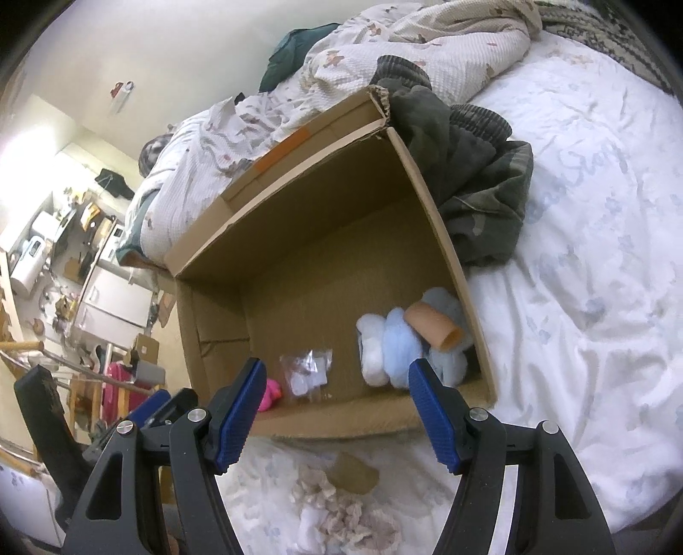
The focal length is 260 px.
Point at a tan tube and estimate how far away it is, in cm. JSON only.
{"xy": [435, 326], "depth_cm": 17.0}
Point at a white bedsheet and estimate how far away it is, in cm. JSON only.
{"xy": [551, 351], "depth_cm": 16.4}
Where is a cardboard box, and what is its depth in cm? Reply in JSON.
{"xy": [345, 235], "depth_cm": 27.6}
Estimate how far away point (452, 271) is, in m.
0.128
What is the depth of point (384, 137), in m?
0.152
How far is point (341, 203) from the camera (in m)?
0.230
